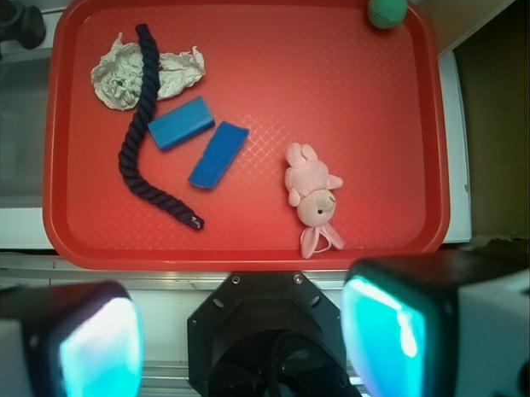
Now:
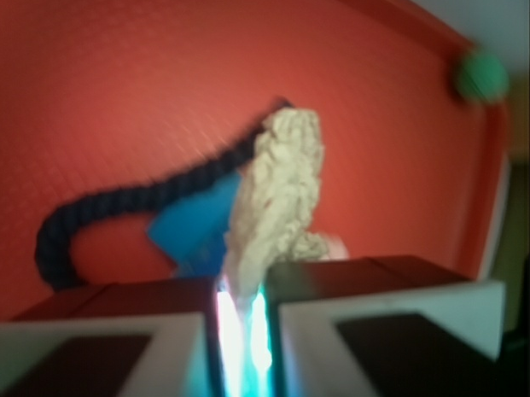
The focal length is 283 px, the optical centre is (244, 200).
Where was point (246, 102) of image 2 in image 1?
[231, 92]
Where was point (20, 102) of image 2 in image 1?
[115, 131]
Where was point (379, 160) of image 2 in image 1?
[329, 97]
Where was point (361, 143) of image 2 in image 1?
[312, 91]
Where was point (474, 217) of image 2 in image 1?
[423, 112]
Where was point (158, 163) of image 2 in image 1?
[193, 141]
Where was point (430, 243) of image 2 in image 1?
[391, 140]
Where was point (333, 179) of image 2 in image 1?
[300, 119]
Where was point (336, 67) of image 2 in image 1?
[280, 53]
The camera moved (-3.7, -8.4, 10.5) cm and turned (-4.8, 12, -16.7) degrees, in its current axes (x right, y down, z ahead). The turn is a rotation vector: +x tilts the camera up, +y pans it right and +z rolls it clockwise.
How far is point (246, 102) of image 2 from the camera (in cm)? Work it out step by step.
In image 1: (231, 92)
Lens distortion: small
Corrected for the turn = (231, 92) rotated by (4.8, -12, 16.7) degrees = (207, 54)
Disparity in y = 54 - 102 = -48 px
Pixels from centre = 54 - 200 = -146 px
Depth = (focal length * move down - pixels from centre * move ahead) / disparity = (283 * (-8.4) - (-146) * 10.5) / (-48) = (-2377.2 - (-1533)) / (-48) = -844.2 / (-48) = 17.6 cm
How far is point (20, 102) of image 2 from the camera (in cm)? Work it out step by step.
In image 1: (115, 131)
Lens distortion: too large to triangulate
Depth ≈ 14.5 cm
